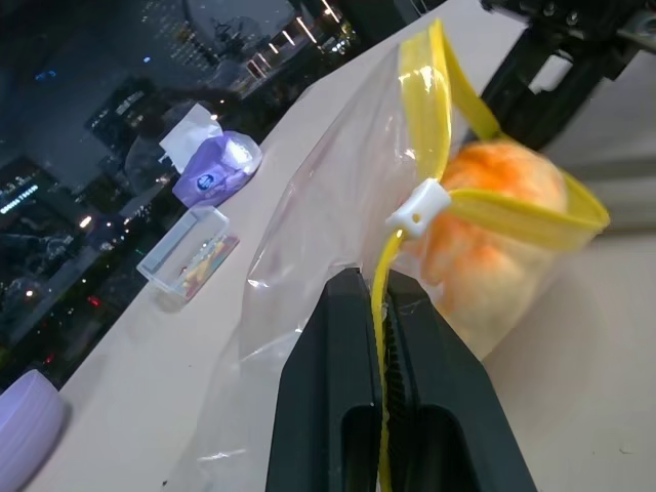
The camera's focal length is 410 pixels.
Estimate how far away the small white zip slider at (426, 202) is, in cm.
8.6
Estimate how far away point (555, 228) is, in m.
0.11
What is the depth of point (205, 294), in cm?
39.4
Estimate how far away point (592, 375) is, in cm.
12.5
